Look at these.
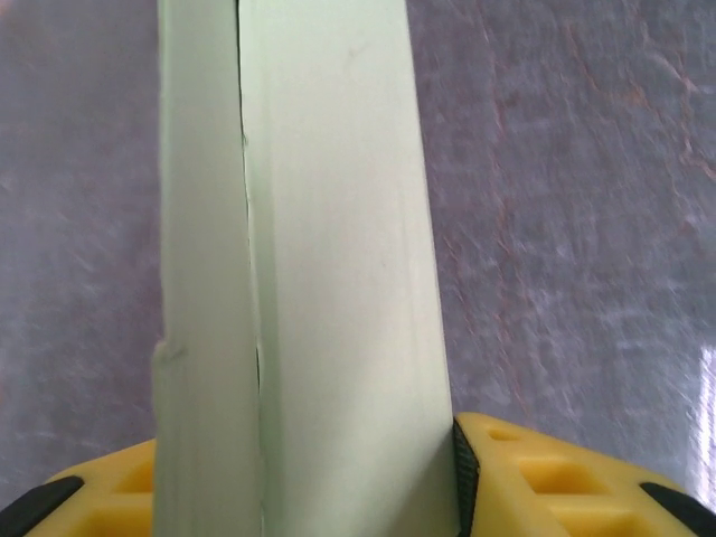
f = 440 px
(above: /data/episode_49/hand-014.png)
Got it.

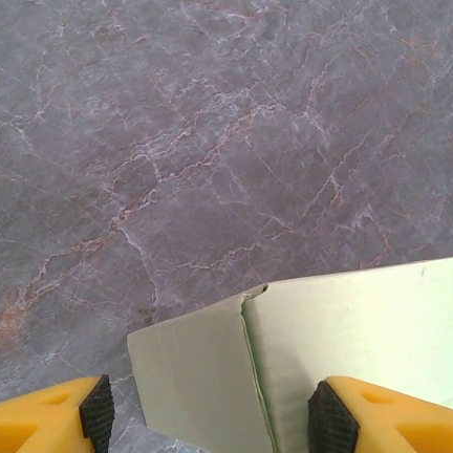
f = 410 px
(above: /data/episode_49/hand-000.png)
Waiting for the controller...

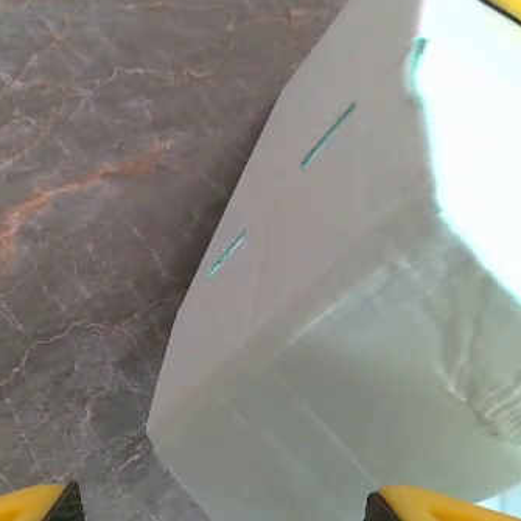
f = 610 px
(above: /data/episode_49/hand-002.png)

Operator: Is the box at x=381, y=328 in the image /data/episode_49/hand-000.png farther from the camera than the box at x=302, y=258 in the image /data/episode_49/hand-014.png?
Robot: yes
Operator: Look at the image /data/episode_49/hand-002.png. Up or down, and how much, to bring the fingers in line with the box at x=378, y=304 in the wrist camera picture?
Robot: 2.6cm up
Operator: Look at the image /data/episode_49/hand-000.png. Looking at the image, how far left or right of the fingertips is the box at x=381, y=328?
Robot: 4.4cm right
